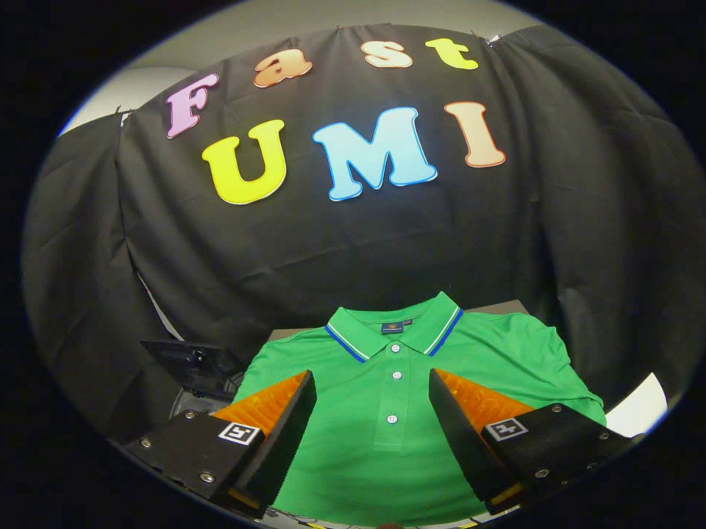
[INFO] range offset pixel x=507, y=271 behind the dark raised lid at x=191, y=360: 41.0 centimeters
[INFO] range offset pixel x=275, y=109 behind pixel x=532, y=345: 45.8 centimeters
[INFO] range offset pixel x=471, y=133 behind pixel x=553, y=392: 47.1 centimeters
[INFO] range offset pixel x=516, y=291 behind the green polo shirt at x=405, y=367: 57.0 centimeters
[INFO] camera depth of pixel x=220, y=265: 81.7 centimeters
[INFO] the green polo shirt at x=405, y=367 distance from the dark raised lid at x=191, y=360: 41.5 centimeters
